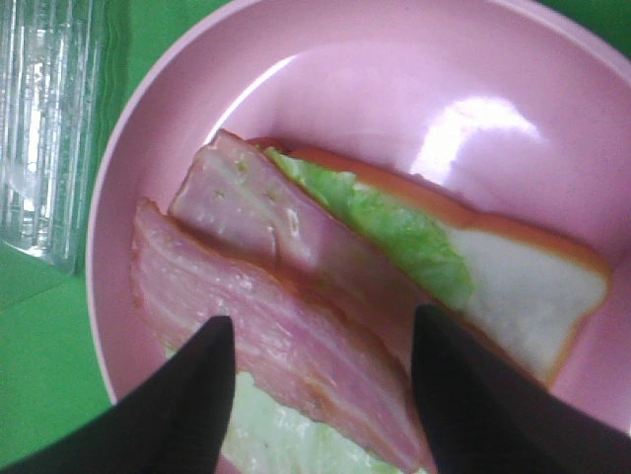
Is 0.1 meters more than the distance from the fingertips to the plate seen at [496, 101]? yes
